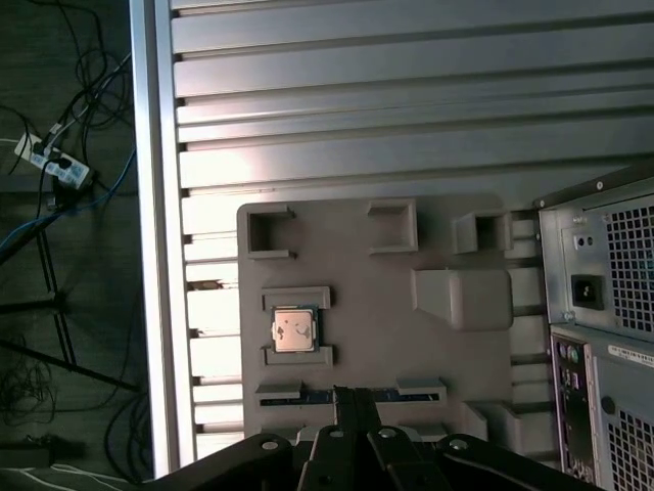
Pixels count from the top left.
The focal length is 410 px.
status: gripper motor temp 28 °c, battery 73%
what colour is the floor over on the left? dark grey, almost black
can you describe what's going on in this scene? a grey tray with raised holders sits on a ridged metal table, with a small square chip and a long thin strip resting in it. the back of a computer case is on the right, and a black gripper reaches in from the bottom. on the left, cables and a power strip lie on the dark floor.
From the spot located at <294, 331>, how far is the tabletop located at <358, 102>? In centimetres, please. 19.8
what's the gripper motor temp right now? the gripper motor temp is 28 °c.
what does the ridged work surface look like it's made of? it looks like it's made of metal, probably aluminium.
